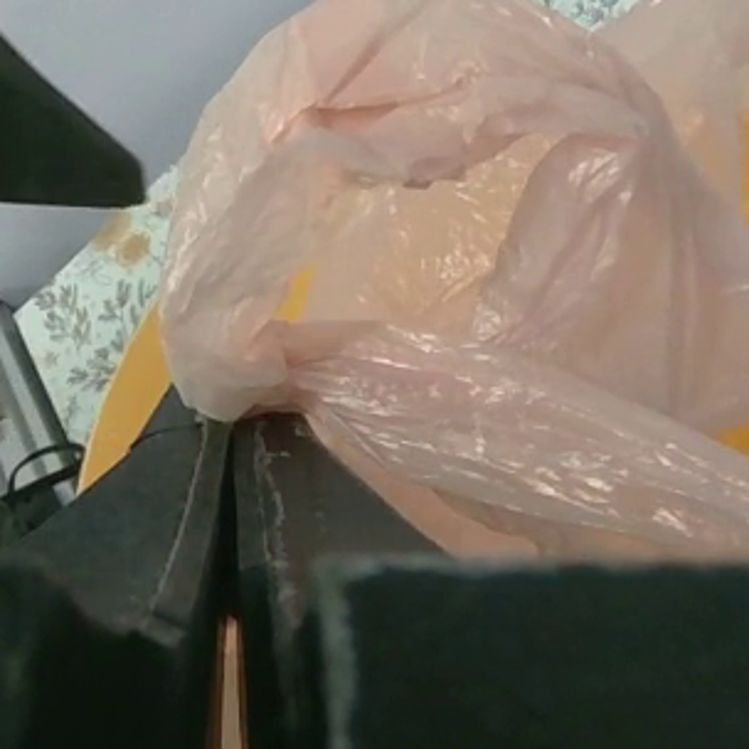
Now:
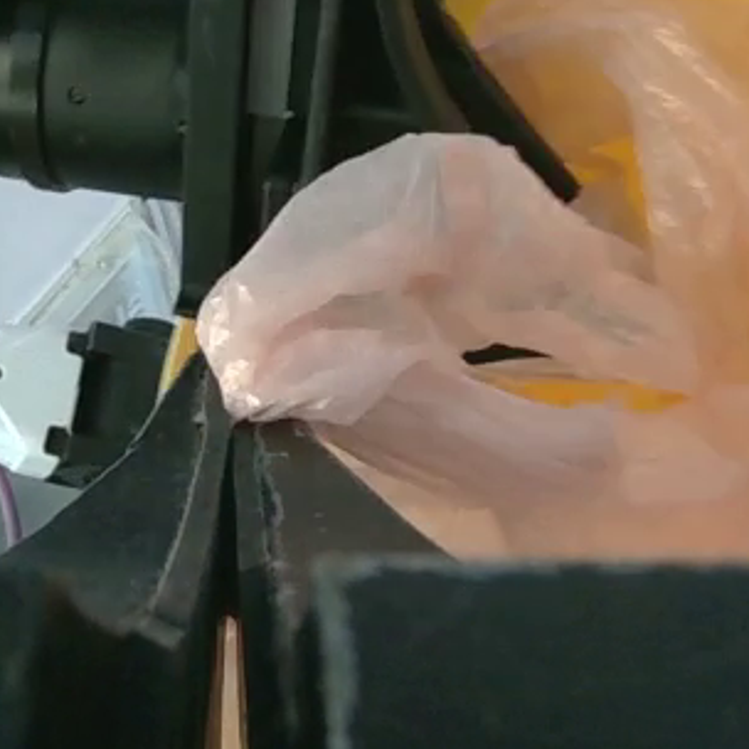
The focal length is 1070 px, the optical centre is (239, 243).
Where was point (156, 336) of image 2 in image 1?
out of view
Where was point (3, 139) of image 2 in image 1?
moved
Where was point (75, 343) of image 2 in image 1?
out of view
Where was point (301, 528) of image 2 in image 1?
on the gripper
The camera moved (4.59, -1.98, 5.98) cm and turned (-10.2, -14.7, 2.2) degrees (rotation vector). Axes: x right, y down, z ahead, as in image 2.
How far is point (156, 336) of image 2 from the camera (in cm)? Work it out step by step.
Match in image 1: out of view, so can't triangulate
Depth: about 50.8 cm
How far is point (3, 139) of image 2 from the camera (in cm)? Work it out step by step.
Match in image 1: it moved, so can't triangulate
Depth: about 22.1 cm
